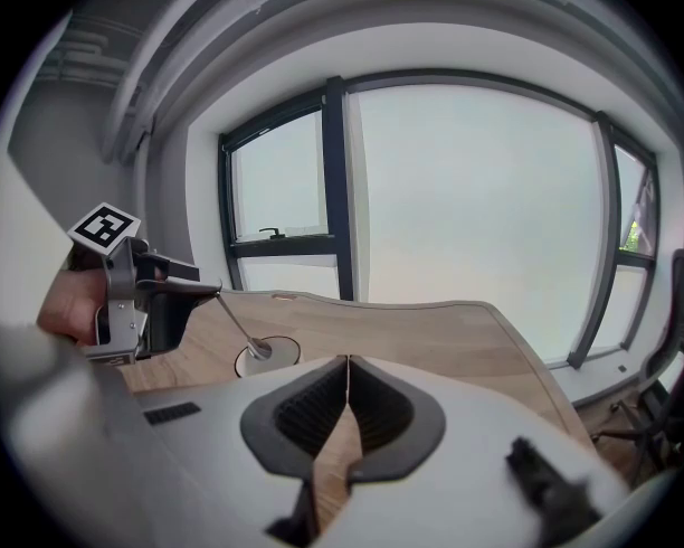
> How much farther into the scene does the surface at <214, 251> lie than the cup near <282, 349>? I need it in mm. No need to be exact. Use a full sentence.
With the cup near <282, 349> set to zero depth, the surface at <214, 251> sits at 846 mm.
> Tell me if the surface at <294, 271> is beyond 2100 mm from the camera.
no
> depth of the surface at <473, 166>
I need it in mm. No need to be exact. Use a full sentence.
Seen from the camera, the surface at <473, 166> lies at a depth of 578 mm.
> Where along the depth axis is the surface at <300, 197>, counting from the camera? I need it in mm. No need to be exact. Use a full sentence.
From the look of it, the surface at <300, 197> is 923 mm from the camera.
